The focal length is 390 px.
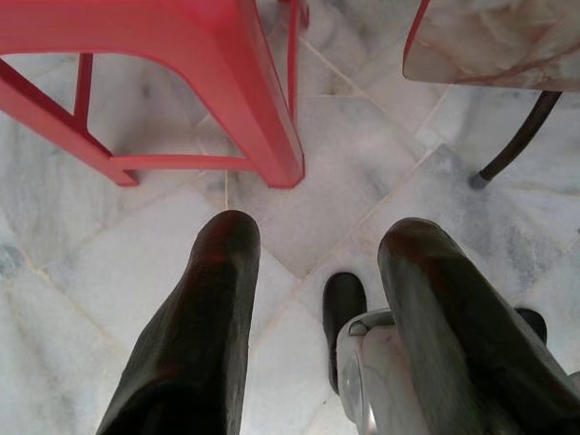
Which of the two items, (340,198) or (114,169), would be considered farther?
(340,198)

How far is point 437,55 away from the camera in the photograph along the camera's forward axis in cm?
35.6

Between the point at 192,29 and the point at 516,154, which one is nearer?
the point at 192,29

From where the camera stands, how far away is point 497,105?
2.164 ft

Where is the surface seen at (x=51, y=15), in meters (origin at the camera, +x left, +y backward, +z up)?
(0.144, -0.232, 0.122)

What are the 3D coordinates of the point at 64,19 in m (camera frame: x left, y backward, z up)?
(0.138, -0.234, 0.121)

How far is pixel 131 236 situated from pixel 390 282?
0.66 m

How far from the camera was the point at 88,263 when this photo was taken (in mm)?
680

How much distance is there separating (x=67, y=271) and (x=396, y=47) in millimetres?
710

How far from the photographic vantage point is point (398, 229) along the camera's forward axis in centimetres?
10.1

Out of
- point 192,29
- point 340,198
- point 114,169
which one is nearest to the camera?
point 192,29

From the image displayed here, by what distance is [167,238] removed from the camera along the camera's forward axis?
2.212 ft

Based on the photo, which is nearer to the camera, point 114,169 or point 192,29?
point 192,29

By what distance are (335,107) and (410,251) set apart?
24.68 inches

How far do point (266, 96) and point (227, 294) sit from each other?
33.3cm

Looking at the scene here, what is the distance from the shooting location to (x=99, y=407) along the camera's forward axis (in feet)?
2.15

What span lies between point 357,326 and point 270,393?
371 millimetres

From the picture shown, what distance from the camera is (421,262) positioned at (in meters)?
0.08

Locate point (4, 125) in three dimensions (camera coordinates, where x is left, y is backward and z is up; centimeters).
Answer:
(53.4, -71.6, 17.1)

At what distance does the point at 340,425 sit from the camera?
0.62 meters

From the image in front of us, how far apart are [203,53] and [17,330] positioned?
2.191ft

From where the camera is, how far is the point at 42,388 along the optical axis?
0.67m

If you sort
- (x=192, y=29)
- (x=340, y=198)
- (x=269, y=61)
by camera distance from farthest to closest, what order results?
1. (x=340, y=198)
2. (x=269, y=61)
3. (x=192, y=29)
